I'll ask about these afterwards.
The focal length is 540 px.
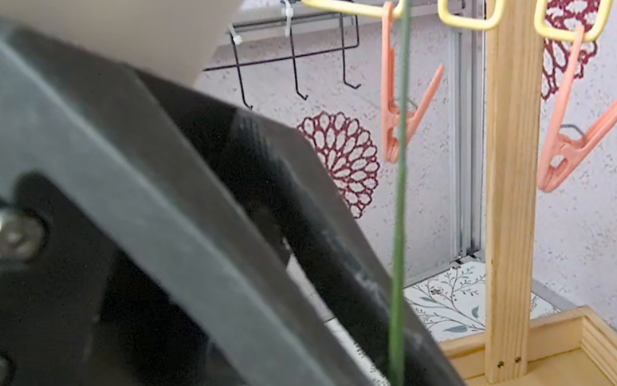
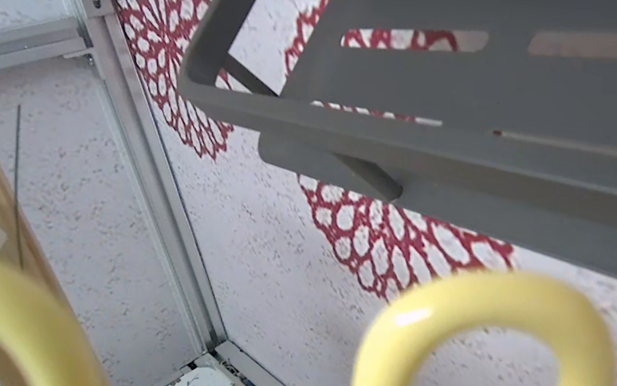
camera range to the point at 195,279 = 70.8 cm
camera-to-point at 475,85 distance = 16.4 cm
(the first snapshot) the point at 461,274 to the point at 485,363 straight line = 22.6 cm
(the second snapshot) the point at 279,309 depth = 55.9 cm
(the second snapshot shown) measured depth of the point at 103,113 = 64.1 cm
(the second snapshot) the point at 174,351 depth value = 73.2 cm
